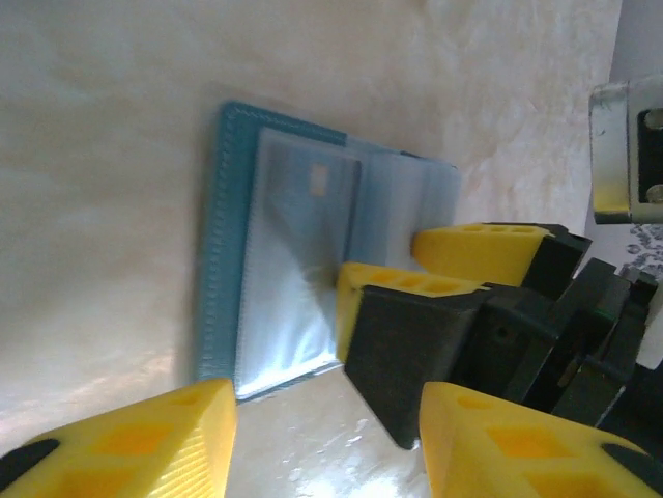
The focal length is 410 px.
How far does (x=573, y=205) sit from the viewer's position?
44.1 centimetres

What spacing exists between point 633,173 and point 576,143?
0.36m

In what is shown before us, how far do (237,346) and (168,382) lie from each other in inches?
1.00

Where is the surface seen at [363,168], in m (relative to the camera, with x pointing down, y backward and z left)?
(-0.035, -0.172, -0.016)

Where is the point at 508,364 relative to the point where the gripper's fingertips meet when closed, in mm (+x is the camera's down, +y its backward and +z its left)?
(-3, -18, -50)

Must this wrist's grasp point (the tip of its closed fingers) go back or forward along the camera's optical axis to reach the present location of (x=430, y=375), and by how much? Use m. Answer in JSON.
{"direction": "forward", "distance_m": 0.028}

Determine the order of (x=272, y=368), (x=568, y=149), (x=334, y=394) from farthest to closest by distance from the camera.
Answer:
(x=568, y=149), (x=334, y=394), (x=272, y=368)

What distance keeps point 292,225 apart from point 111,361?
0.07 metres

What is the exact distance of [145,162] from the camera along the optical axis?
0.384 ft

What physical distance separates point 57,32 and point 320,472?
206 millimetres

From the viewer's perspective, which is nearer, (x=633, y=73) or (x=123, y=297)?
(x=123, y=297)

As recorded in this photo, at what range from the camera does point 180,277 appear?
13.1cm

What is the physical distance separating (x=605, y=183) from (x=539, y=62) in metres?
0.24

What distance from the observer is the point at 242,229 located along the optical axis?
5.34 inches

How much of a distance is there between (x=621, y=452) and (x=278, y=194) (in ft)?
0.37

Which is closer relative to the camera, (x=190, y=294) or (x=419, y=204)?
(x=190, y=294)

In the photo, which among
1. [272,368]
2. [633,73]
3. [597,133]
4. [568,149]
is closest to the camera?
[597,133]

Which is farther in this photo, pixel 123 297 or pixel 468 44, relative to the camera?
pixel 468 44

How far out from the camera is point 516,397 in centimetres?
10.9

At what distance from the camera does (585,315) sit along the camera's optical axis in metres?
0.11

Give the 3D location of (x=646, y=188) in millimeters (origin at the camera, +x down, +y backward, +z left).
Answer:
(-17, -105, -84)

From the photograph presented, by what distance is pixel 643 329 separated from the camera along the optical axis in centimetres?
11.6

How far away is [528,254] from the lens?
18.1 cm

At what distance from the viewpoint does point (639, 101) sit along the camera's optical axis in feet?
0.33

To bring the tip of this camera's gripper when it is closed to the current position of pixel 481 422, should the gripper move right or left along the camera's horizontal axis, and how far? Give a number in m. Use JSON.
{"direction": "right", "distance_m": 0.026}

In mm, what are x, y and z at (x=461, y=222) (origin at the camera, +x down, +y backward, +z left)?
(-19, -262, -88)

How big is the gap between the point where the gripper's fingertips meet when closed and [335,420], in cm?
12.3
